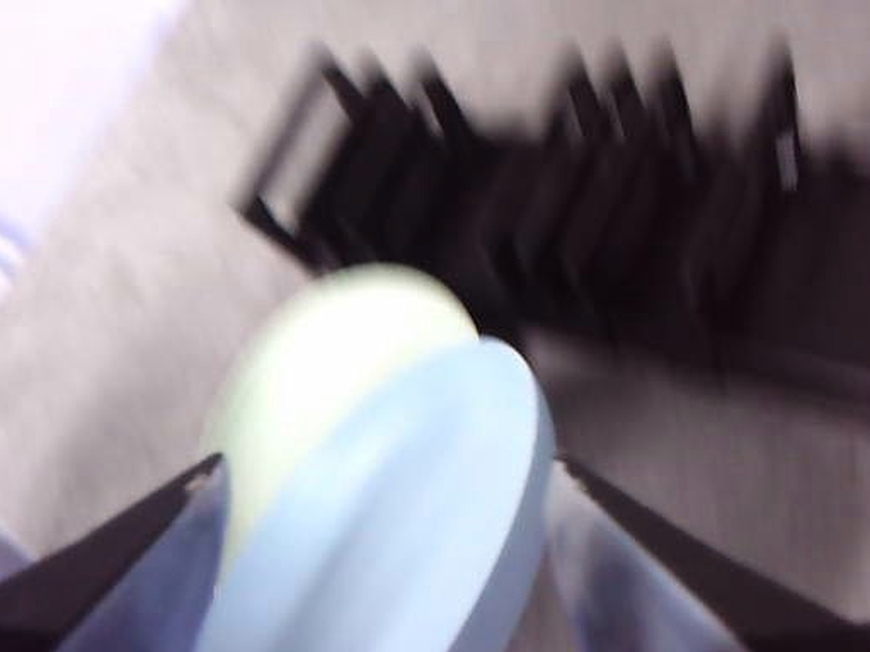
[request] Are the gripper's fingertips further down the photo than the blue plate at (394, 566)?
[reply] No.
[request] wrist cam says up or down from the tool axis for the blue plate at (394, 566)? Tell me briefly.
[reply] Down from the camera's view.
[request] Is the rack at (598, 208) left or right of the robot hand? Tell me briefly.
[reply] That's right.
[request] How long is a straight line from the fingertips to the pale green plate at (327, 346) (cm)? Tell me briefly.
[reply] About 32.5 cm straight-line.
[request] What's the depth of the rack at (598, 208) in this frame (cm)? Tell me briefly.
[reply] I'd say 32.6 cm.
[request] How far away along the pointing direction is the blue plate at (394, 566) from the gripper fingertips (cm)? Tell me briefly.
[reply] Something like 14.2 cm.
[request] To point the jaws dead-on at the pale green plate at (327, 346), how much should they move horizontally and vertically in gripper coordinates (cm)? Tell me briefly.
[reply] You'd move 3.6 cm left and 10.5 cm down.
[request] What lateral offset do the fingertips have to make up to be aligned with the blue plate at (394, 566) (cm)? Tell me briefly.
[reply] Estimate: 0.2 cm right.
